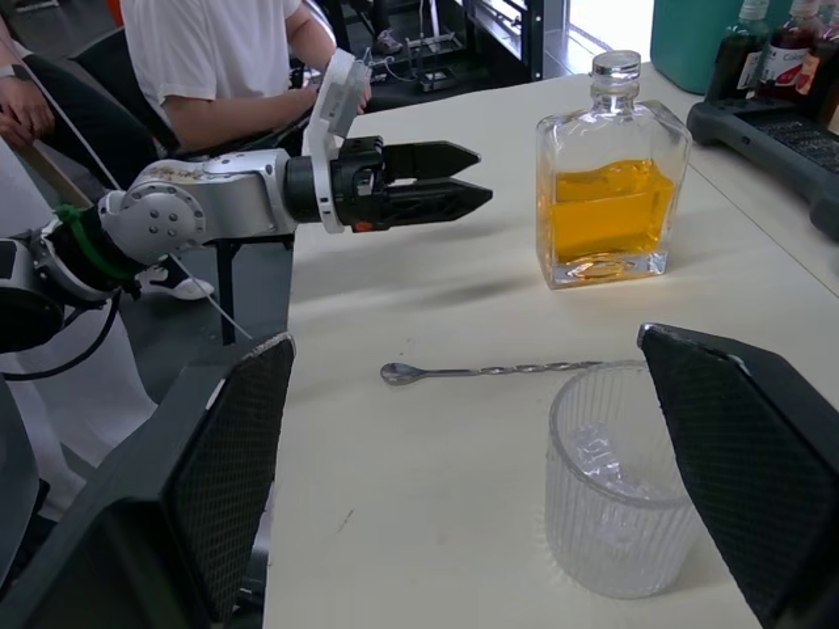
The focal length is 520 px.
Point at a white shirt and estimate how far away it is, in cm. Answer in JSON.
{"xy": [197, 49], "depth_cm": 92.9}
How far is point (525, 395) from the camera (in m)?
0.330
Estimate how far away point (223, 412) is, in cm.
6.9
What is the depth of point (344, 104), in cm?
33.4
